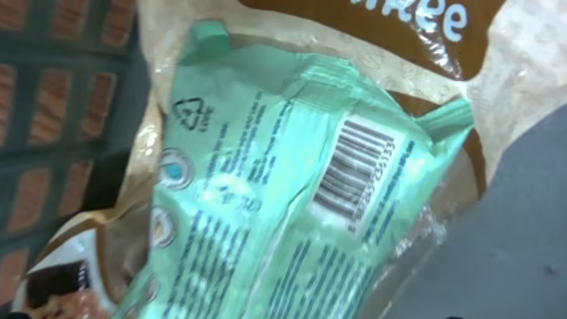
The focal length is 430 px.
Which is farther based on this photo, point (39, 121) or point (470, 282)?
point (470, 282)

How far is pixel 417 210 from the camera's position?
12.8cm

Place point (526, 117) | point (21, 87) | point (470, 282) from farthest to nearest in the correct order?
point (470, 282)
point (526, 117)
point (21, 87)

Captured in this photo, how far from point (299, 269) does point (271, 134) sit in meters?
0.041

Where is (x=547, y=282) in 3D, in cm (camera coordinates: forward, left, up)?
(16.5, -9.5, -4.5)

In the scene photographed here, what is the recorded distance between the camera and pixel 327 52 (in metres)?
0.132

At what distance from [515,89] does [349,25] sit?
0.178 ft

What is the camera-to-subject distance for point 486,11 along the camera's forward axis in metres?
0.128

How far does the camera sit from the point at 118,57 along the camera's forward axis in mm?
151

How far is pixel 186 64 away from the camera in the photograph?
0.131 m

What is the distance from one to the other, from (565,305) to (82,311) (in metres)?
0.182

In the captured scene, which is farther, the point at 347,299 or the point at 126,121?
the point at 126,121

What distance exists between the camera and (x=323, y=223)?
125 mm

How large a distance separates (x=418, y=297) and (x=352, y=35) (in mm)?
107

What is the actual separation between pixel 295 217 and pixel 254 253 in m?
0.018

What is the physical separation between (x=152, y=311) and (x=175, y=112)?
6.9 centimetres

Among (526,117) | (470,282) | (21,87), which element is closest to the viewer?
(21,87)

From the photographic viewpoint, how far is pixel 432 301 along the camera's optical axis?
0.576 ft

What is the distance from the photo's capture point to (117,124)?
0.167m

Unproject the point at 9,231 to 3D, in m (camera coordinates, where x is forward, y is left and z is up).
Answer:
(0.138, 0.095, -0.025)

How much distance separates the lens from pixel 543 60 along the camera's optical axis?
13.9 cm

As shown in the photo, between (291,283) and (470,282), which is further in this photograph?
(470,282)

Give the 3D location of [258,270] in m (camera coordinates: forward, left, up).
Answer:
(0.132, 0.008, -0.034)
